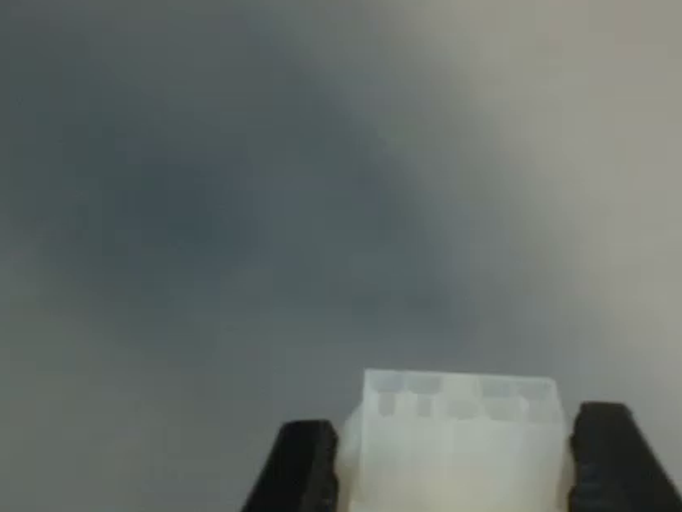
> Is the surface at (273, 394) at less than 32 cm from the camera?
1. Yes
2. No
1.
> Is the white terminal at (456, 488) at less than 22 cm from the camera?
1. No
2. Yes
2.
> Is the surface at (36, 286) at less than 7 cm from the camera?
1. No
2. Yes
1.
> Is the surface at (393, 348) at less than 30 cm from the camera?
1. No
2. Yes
2.
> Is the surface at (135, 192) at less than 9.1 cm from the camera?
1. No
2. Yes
1.
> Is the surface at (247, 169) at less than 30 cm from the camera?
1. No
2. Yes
2.
